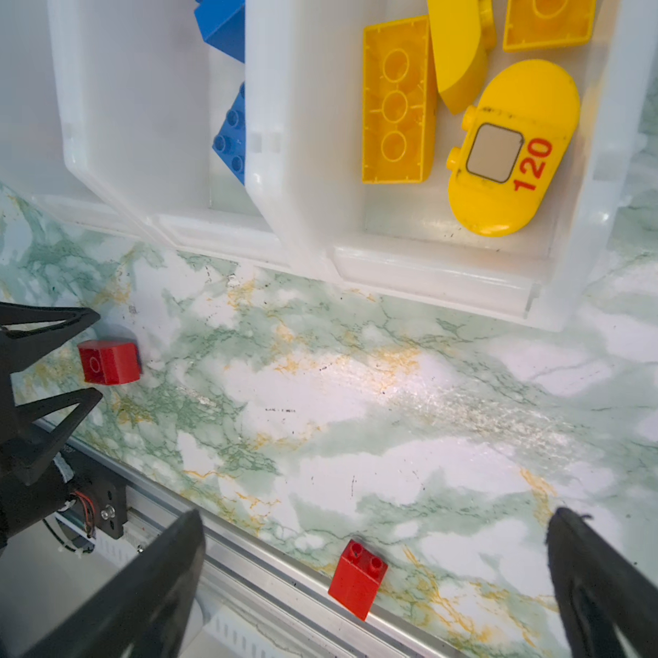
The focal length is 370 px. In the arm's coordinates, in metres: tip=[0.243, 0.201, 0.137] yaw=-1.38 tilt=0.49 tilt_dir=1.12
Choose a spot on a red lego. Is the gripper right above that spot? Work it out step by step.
Red lego: pixel (361, 569)
Where the gripper would land: (459, 374)
Gap right in the picture: about -0.060 m
Gap up in the picture: about -0.134 m
Picture right, in the arm's axes = (cos(yaw), sin(yaw)) = (cos(-1.38), sin(-1.38)) = (0.190, -0.982)
Picture up, in the arm's axes = (-sin(yaw), cos(yaw)) = (0.982, 0.190)
Move = gap right * picture right + gap up * picture up = -0.060 * (0.190, -0.982) + (-0.134) * (0.982, 0.190) = (-0.143, 0.033) m
Target = tip + move = (0.243, 0.201) + (-0.143, 0.033) = (0.100, 0.234) m
Length of the move = sqrt((-0.143)^2 + 0.033^2) = 0.147 m
Lined up (within 0.02 m)? 0.147 >= 0.02, so no
